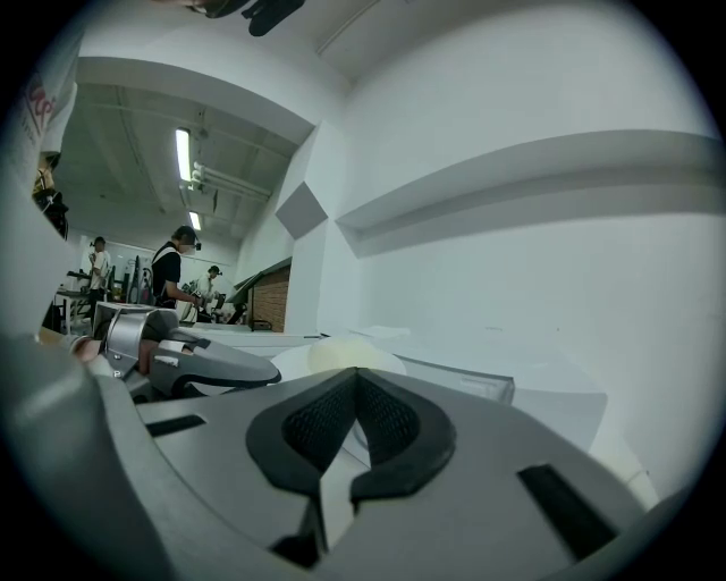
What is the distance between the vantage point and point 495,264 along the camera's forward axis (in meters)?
0.427

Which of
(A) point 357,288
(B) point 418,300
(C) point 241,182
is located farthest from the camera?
(C) point 241,182

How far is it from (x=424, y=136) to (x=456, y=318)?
62.4 centimetres

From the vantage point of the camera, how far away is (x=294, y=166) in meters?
0.918

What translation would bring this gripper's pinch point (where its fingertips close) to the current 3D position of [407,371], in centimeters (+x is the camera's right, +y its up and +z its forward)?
(7.4, -6.8, 11.6)

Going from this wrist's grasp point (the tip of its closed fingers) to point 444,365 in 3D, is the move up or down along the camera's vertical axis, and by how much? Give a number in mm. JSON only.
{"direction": "down", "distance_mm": 46}

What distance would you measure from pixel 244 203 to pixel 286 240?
2968mm

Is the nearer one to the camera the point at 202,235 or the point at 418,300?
the point at 418,300

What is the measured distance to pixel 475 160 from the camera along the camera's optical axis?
0.353 metres

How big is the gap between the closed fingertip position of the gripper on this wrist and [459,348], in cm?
50.0

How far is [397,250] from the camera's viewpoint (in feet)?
2.289

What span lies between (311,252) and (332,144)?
0.635 meters

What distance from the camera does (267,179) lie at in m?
2.695

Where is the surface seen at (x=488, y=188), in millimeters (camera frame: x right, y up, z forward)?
(423, 317, 446)

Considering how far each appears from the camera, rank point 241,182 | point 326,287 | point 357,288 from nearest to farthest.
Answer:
1. point 326,287
2. point 357,288
3. point 241,182

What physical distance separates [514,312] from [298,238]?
3.594 ft

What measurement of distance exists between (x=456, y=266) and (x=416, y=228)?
22.3 cm

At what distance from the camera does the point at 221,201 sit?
303.3cm

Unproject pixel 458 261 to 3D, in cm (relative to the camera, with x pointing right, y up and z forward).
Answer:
(32.0, 7.6, 51.0)

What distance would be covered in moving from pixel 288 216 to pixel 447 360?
1033 millimetres

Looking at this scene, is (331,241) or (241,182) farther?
(241,182)

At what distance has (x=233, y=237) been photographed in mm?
4313

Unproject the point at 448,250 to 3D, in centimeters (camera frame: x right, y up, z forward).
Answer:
(30.0, 11.9, 54.0)

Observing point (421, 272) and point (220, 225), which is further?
point (220, 225)

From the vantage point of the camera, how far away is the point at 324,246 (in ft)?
2.481

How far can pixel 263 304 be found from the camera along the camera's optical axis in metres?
2.332

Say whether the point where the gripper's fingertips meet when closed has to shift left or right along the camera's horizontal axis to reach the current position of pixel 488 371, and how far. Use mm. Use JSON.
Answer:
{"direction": "right", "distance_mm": 147}
